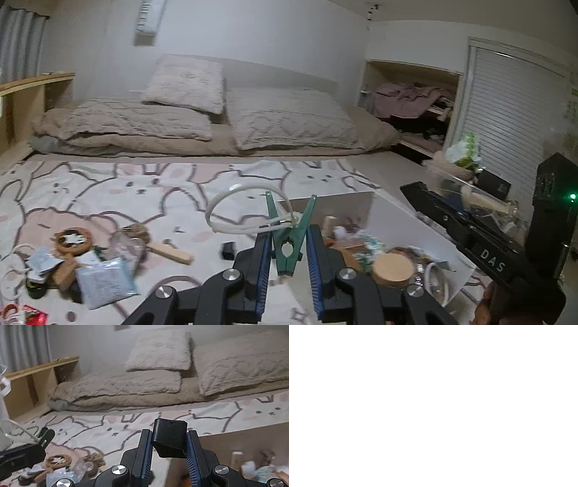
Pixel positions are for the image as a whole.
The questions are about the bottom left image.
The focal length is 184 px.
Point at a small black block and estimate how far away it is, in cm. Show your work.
Position in the image: (170, 437)
Opposite edges: (169, 457), (170, 419)
Apparent span = sqrt((170 - 169)^2 + (457 - 419)^2) = 38 px
True span ≈ 2.6 cm
Depth = focal length * true span / apparent span = 184 * 2.6 / 38 = 12.6 cm
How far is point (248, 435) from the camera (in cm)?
34.5
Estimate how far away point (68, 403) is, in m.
0.972
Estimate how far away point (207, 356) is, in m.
1.034
